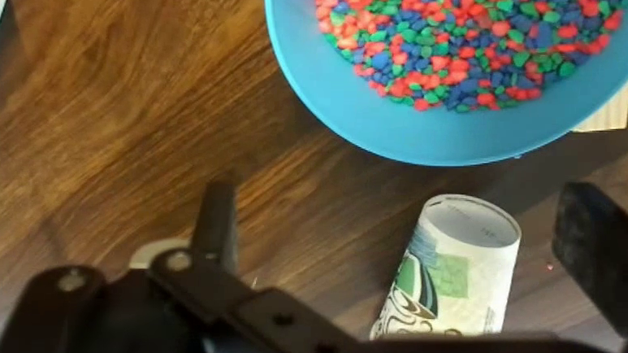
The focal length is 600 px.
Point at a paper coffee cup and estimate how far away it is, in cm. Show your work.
Pixel: (450, 289)
Endpoints: (400, 263), (510, 285)
Size in the image = sqrt((510 - 400)^2 + (285 - 263)^2) = 112 px
Real size: about 6.7 cm
Distance = focal length * real size / size in the image = 600 * 6.7 / 112 = 35.9 cm
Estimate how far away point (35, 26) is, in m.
0.364
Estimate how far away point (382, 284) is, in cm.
45.4
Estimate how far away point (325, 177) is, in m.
0.405
